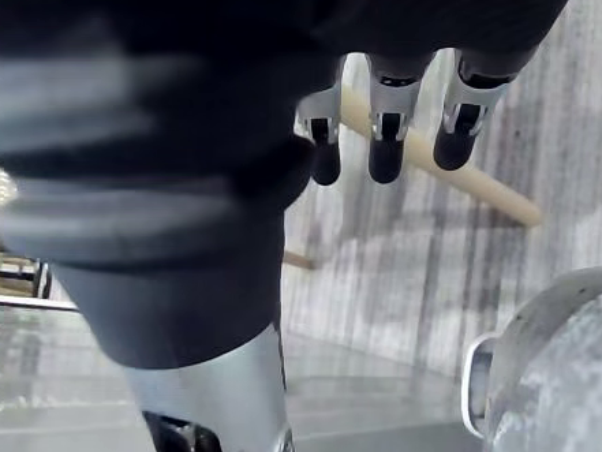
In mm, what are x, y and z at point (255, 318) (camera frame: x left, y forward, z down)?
(7, 60, 14)

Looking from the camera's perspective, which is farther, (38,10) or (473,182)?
(473,182)

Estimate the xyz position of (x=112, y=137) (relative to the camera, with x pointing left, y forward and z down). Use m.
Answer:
(0.019, 0.046, -0.009)

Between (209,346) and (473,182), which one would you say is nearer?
(209,346)

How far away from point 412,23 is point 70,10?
0.046m

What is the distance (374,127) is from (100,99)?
0.140m

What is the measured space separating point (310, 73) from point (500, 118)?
0.500 metres

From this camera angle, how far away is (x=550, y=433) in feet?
0.259

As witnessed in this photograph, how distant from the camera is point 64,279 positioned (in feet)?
0.178

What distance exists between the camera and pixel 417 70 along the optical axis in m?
0.137

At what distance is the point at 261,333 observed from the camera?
6.2 cm

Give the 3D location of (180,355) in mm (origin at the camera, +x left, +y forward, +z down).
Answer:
(16, 57, 18)

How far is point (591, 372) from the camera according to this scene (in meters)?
0.077

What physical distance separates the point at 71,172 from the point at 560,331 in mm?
103

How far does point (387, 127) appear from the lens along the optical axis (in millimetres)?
167

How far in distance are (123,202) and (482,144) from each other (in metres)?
0.513

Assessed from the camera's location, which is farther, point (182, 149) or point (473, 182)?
point (473, 182)

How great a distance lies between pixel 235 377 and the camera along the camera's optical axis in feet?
0.197

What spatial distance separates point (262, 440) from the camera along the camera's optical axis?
2.55 inches

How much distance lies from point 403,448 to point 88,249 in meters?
0.269

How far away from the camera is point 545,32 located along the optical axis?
0.267 ft
